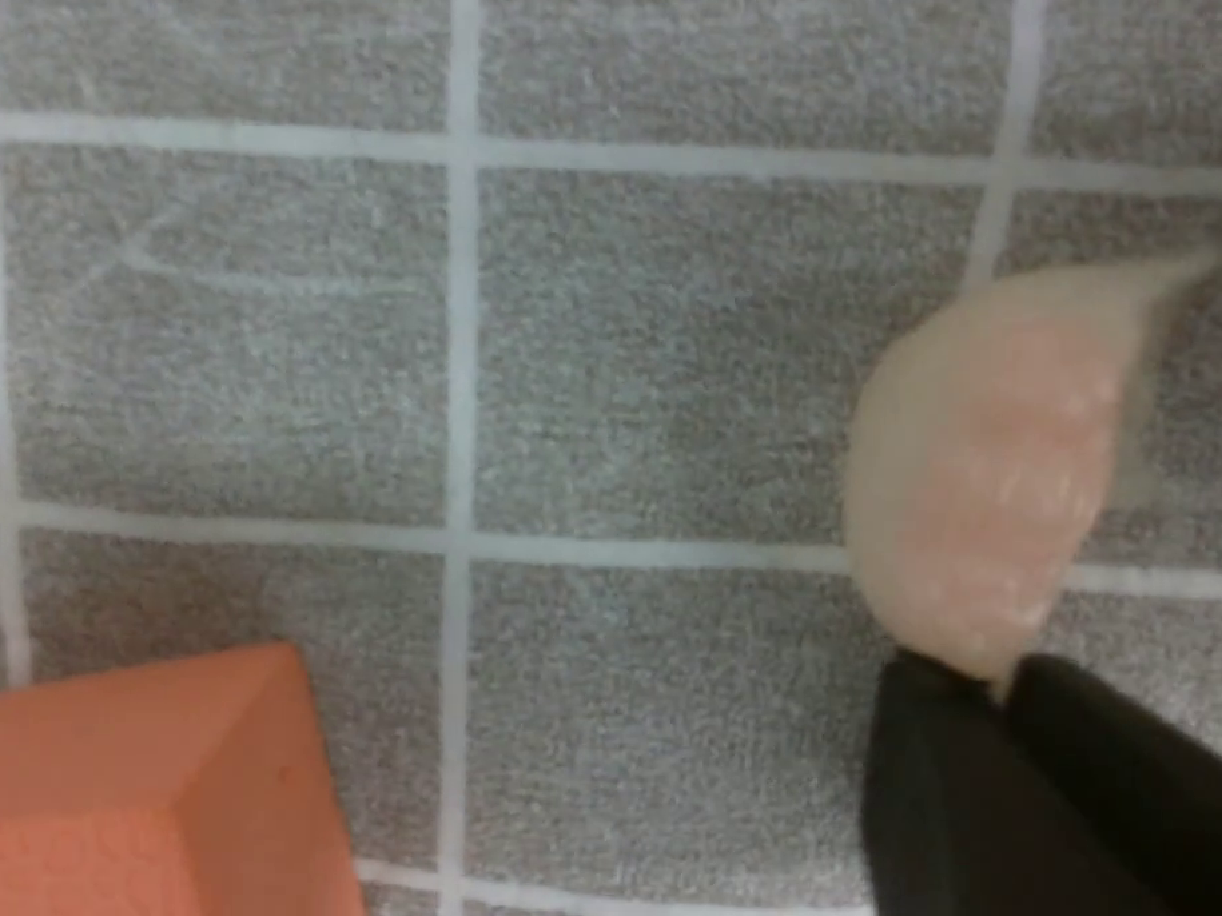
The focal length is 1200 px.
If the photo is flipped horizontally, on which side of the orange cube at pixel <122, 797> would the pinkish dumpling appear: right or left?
left
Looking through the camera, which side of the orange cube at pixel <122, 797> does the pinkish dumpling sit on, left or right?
right
